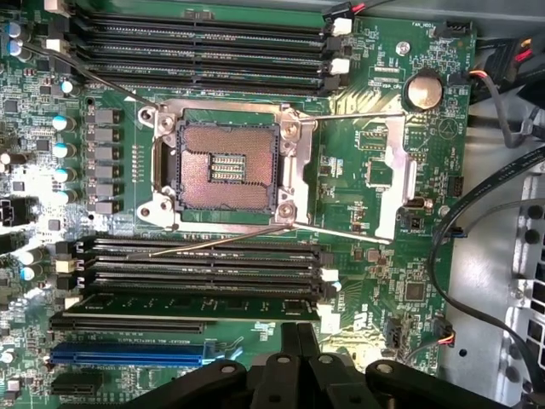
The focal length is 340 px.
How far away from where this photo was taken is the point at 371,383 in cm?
9.7

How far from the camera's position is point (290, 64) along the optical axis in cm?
19.1

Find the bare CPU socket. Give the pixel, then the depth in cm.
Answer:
(223,167), 19.7 cm

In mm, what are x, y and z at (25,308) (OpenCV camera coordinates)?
(-150, 61, 203)

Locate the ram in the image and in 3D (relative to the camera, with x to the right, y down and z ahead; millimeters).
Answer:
[196,304], at (-43, 54, 189)

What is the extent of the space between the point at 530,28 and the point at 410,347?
20.6 cm

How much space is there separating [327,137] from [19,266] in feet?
0.66

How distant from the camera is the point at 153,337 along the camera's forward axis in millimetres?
209

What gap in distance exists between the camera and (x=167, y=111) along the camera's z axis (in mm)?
190

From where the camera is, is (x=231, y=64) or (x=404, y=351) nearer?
(x=231, y=64)

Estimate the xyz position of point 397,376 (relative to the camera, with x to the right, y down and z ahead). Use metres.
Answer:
(0.036, 0.048, 0.095)

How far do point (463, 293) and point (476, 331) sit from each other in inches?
1.13

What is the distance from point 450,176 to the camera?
8.00 inches

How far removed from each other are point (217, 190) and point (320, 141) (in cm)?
6.8

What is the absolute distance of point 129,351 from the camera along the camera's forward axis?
0.664 feet

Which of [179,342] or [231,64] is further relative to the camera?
[179,342]

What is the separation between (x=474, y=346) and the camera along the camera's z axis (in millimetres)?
234

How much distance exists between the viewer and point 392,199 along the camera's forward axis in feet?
0.51
